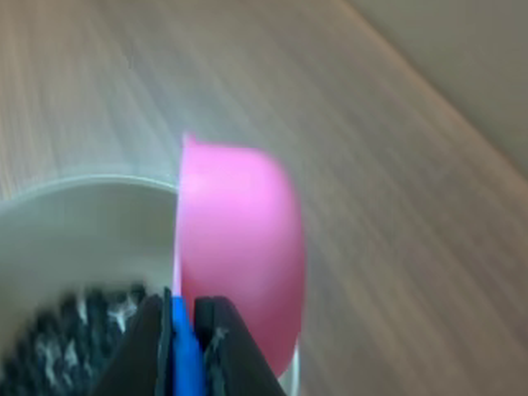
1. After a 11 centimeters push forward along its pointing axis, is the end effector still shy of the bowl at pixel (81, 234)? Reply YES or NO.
YES
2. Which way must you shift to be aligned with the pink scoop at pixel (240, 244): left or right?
right
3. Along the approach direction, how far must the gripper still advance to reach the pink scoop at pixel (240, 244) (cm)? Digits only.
2.5
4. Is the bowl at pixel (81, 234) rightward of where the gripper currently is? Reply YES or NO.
NO
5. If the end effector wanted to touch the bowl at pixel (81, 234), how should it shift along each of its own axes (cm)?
left 6.0, down 10.1, forward 16.5
